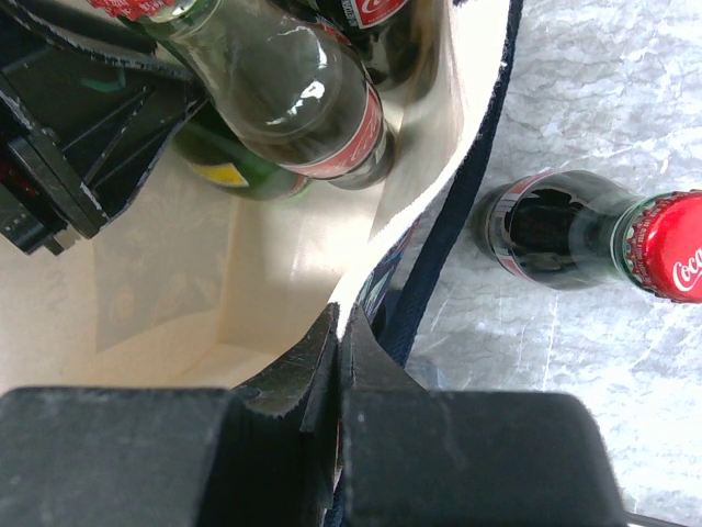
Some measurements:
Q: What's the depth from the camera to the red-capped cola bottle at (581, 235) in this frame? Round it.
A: Roughly 0.15m.
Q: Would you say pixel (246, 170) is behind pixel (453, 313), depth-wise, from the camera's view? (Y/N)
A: N.
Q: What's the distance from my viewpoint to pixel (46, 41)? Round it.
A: Roughly 0.12m.
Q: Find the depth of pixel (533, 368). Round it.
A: Roughly 0.35m.
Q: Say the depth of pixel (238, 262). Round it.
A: Roughly 0.37m.
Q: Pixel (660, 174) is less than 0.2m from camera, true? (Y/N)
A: N.
